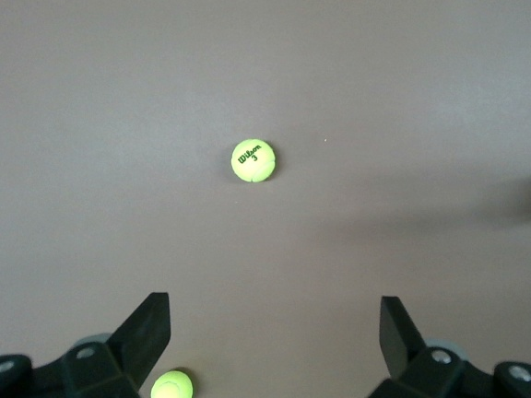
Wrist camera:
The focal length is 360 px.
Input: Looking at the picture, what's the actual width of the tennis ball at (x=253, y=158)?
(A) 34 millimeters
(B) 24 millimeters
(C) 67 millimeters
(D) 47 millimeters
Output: C
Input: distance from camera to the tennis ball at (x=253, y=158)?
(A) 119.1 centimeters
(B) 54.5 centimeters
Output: B
